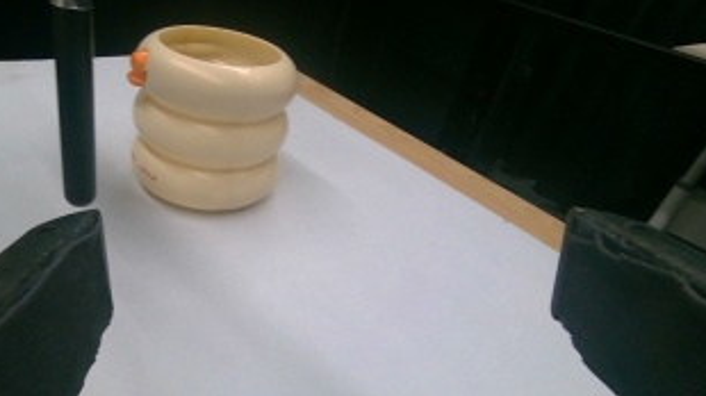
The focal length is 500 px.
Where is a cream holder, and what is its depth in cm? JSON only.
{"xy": [215, 76], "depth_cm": 27.6}
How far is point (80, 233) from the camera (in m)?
0.080
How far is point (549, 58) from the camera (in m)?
1.487
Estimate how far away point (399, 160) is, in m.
0.458
